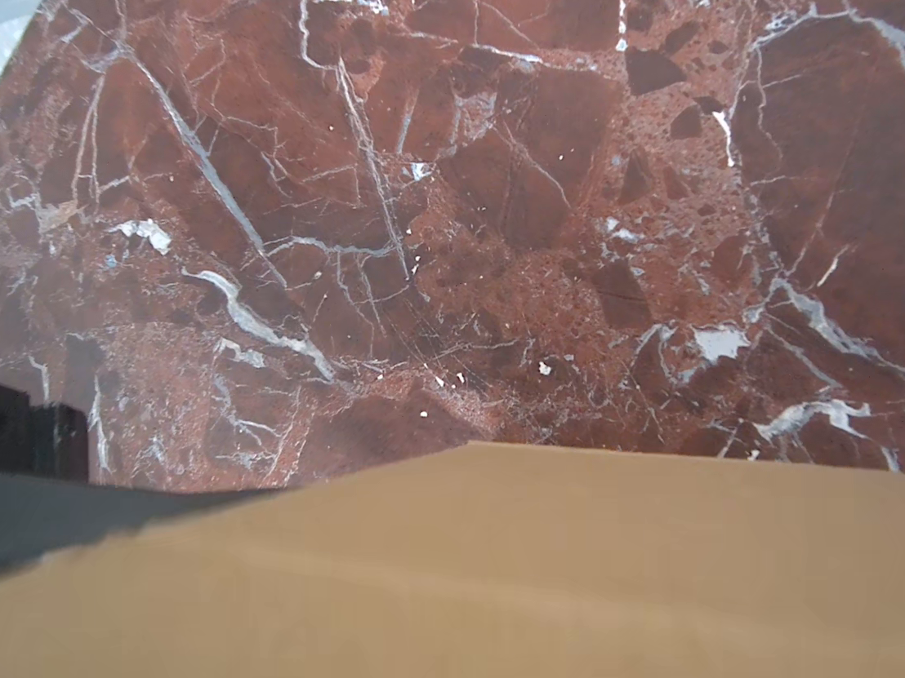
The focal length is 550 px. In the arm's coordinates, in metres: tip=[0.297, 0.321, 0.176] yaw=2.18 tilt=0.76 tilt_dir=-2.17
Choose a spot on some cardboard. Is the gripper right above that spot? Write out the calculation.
Cardboard: at (349, 673)
Where the gripper would land: (587, 521)
Error right in the picture ≈ 0.003 m
Error up in the picture ≈ 0.008 m, after correcting for the viewing angle (in raw pixels, the point is below the landing spot)
Picture right, in the arm's axes = (cos(yaw), sin(yaw)) = (cos(2.18), sin(2.18)) = (-0.572, 0.820)
Picture up, in the arm's axes = (-sin(yaw), cos(yaw)) = (-0.820, -0.572)
Move = error right · picture right + error up · picture up = 0.003 · (-0.572, 0.820) + 0.008 · (-0.820, -0.572) = (-0.008, -0.002) m
Target = tip + move = (0.297, 0.321) + (-0.008, -0.002) = (0.289, 0.319) m
Distance to move = √((-0.008)² + (-0.002)²) = 0.008 m
Lined up (within 0.02 m)? 0.008 < 0.02, so yes
